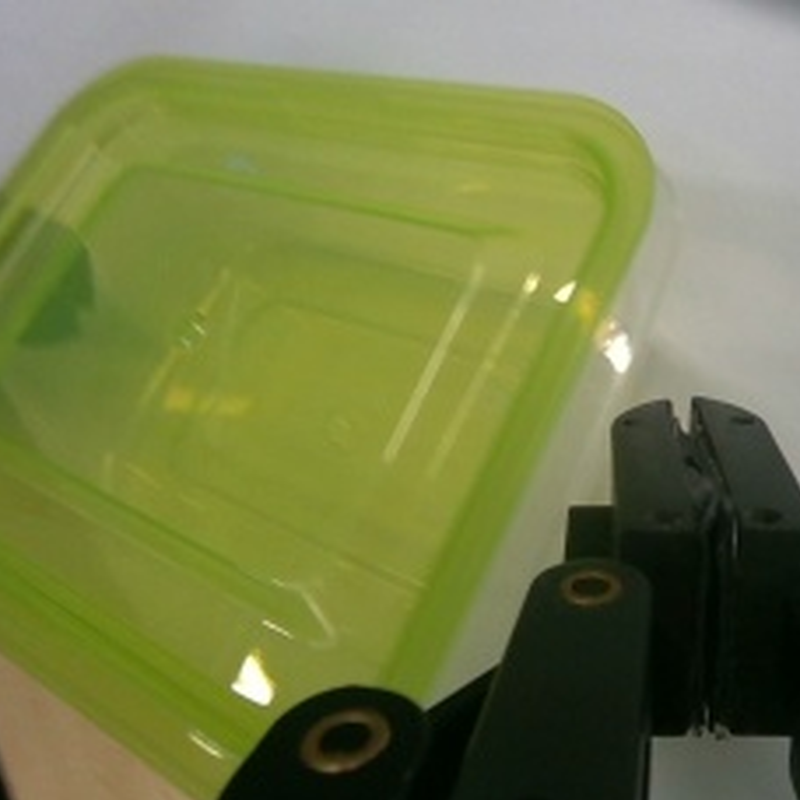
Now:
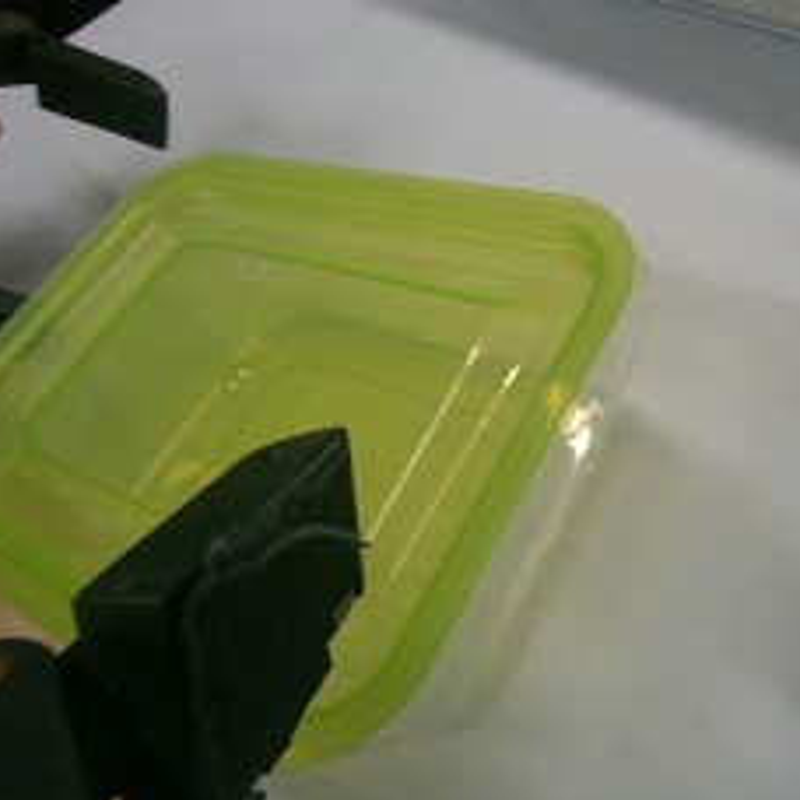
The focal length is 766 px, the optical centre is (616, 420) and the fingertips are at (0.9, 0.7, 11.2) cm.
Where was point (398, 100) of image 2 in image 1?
out of view
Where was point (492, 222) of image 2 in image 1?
[483, 127]
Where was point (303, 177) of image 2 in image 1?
[252, 75]
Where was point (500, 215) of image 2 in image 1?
[490, 118]
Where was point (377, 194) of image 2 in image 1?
[342, 95]
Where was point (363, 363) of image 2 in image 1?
[345, 294]
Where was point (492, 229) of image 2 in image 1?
[484, 135]
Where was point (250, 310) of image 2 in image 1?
[210, 235]
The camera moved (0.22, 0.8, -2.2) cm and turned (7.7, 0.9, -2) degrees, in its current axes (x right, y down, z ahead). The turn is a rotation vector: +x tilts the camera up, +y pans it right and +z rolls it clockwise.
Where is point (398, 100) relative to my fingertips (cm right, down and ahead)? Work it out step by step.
Same point in image 1: out of view, so can't triangulate
Depth by eye: about 28.2 cm
Right of the camera = (x - centre x) * depth / focal length = (398 - 616) * 28.2 / 766 = -8.0 cm
Down from the camera = (y - centre y) * depth / focal length = (100 - 420) * 28.2 / 766 = -11.8 cm
Offset = (right, down, depth) - fingertips = (-8.0, -11.8, 28.2) - (0.9, 0.7, 11.2) = (-8.9, -12.5, 17.0) cm
Between the fingers? no
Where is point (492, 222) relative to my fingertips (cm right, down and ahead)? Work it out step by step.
Same point in image 1: (483, 127)
Lens distortion: small, but there's too little parallax to triangulate reliably
Depth by eye: about 18.3 cm
Right of the camera = (x - centre x) * depth / focal length = (492 - 616) * 18.3 / 766 = -3.0 cm
Down from the camera = (y - centre y) * depth / focal length = (222 - 420) * 18.3 / 766 = -4.7 cm
Offset = (right, down, depth) - fingertips = (-3.0, -4.7, 18.3) - (0.9, 0.7, 11.2) = (-3.9, -5.4, 7.1) cm
Between the fingers? no
